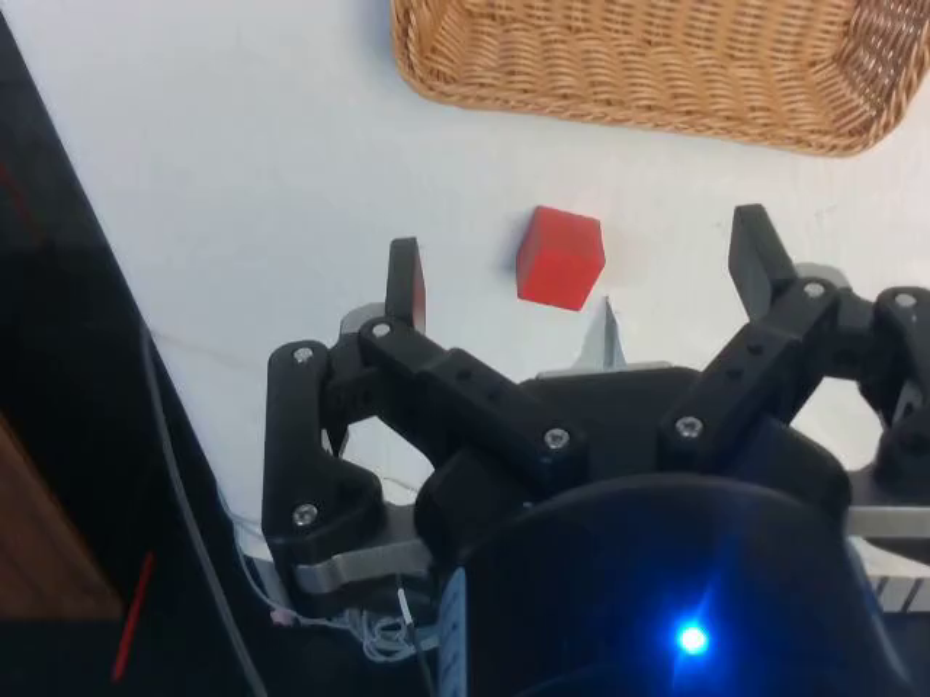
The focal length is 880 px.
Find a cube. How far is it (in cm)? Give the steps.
Location: (560, 257)
Endpoints: (550, 304), (572, 214)
Size in the image = sqrt((572 - 550)^2 + (304 - 214)^2) = 93 px
Real size: about 6.7 cm
Distance from the camera = focal length * real size / size in the image = 880 * 6.7 / 93 = 63.4 cm
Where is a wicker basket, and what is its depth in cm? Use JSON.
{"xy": [811, 76], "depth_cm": 54.5}
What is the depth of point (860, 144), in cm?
52.4
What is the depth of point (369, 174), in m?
0.621
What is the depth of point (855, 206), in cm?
63.1
